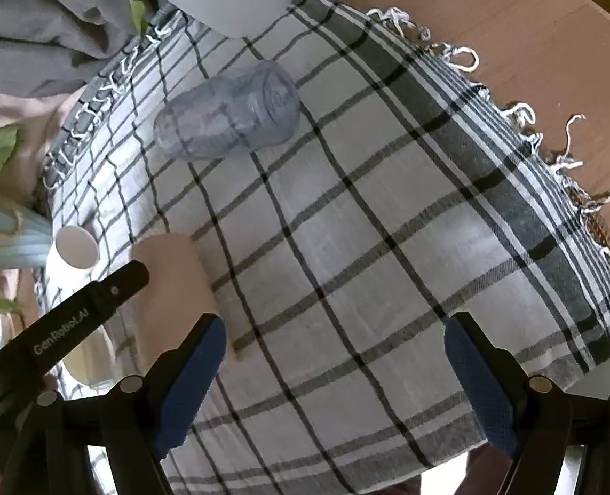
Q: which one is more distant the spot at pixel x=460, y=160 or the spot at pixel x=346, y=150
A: spot at pixel x=346, y=150
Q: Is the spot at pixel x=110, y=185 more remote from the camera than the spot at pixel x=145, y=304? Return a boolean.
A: True
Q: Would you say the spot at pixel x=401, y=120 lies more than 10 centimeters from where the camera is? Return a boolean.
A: True
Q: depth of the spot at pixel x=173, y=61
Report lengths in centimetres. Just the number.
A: 38.6
